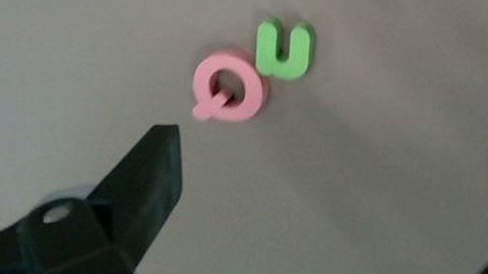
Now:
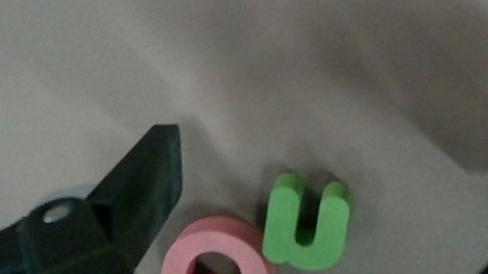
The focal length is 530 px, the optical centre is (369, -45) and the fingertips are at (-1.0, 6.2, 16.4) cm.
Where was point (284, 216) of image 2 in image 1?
[268, 43]
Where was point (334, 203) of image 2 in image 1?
[300, 33]
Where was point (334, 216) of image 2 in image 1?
[301, 43]
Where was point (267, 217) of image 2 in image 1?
[257, 45]
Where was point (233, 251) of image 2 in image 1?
[238, 68]
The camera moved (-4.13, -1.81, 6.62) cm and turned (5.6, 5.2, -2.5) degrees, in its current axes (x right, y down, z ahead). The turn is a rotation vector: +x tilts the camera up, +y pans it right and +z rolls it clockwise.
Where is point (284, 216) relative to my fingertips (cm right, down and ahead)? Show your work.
Same point in image 1: (268, 43)
Lens distortion: small
Without the rotation = (268, 43) rotated by (-5.6, -5.2, 2.5) degrees = (209, 94)
Disparity in y = 94 - 216 = -122 px
Pixels from centre = 94 - (-45) = 139 px
Depth = (focal length × move down - pixels from centre × move ahead) / disparity = (530 × (-1.81) - 139 × 6.62) / (-122) = (-959.3 - 920.18) / (-122) = -1879.48 / (-122) = 15.4 cm
Right of the camera = (x - centre x) × depth / focal length = (284 - 369) × 15.4 / 530 = -2.5 cm
Down from the camera = (y - centre y) × depth / focal length = (216 - (-45)) × 15.4 / 530 = 7.6 cm
Offset = (right, down, depth) - fingertips = (-2.5, 7.6, 15.4) - (-1.0, 6.2, 16.4) = (-1.5, 1.4, -1.0) cm
Is that point where the fingertips would close? maybe
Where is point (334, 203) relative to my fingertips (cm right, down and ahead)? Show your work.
Same point in image 1: (300, 33)
Lens distortion: small
Without the rotation = (300, 33) rotated by (-5.6, -5.2, 2.5) degrees = (244, 84)
Disparity in y = 84 - 203 = -119 px
Pixels from centre = 84 - (-45) = 129 px
Depth = (focal length × move down - pixels from centre × move ahead) / disparity = (530 × (-1.81) - 129 × 6.62) / (-119) = (-959.3 - 853.98) / (-119) = -1813.28 / (-119) = 15.2 cm
Right of the camera = (x - centre x) × depth / focal length = (334 - 369) × 15.2 / 530 = -1.0 cm
Down from the camera = (y - centre y) × depth / focal length = (203 - (-45)) × 15.2 / 530 = 7.1 cm
Offset = (right, down, depth) - fingertips = (-1.0, 7.1, 15.2) - (-1.0, 6.2, 16.4) = (0.0, 0.9, -1.2) cm
Is that point where the fingertips would close? yes
